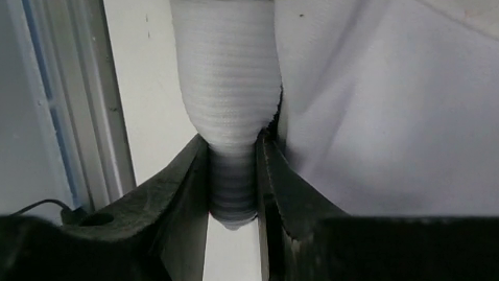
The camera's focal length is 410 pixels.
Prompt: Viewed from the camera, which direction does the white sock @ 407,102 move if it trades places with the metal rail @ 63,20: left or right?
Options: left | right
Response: left

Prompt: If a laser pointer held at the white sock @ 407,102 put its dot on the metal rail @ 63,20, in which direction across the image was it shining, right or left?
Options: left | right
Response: left

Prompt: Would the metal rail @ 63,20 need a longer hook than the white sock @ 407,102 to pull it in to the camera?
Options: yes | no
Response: yes

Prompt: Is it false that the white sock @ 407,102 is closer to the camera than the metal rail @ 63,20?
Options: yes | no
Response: no

